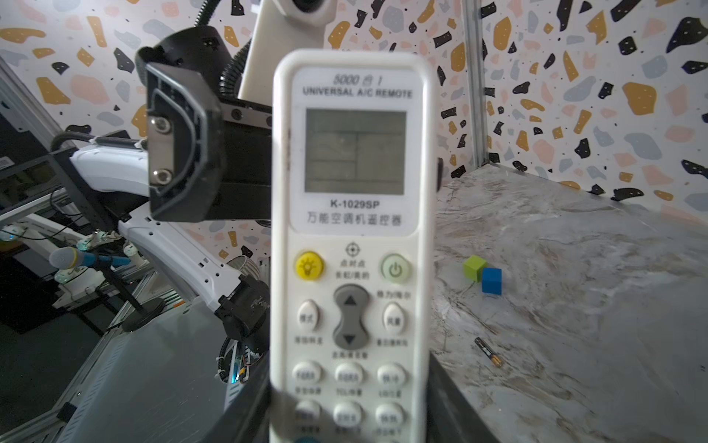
Which is the closer of the two, the battery located at (489, 352) or the surface at (370, 105)?
1. the battery located at (489, 352) 2. the surface at (370, 105)
2
Which is the more distant of the blue cube located at (491, 281) and the surface at (327, 351)?
1. the surface at (327, 351) 2. the blue cube located at (491, 281)
2
Distance from camera: which is greater, the surface at (574, 154) or the green cube located at (475, 267)?
1. the surface at (574, 154) 2. the green cube located at (475, 267)
1
Is the surface at (608, 315) set back farther from the camera than the surface at (542, 257)?
1. No 2. Yes
1
Looking at this photo, what's the depth of the surface at (139, 367)?
1. 584 mm 2. 109 mm 3. 334 mm 4. 191 mm
1
Depth to the surface at (339, 222), please.
1. 71 mm 2. 152 mm
1
